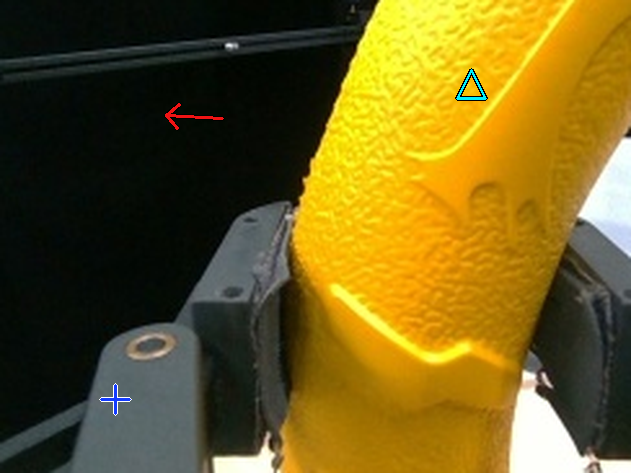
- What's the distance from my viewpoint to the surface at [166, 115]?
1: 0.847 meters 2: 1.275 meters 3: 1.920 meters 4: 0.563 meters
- 2
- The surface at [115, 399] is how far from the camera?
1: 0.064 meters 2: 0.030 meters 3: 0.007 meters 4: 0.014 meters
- 1
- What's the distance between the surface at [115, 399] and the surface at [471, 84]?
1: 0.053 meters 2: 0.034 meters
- 1
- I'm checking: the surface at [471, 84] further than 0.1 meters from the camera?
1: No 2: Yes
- 1
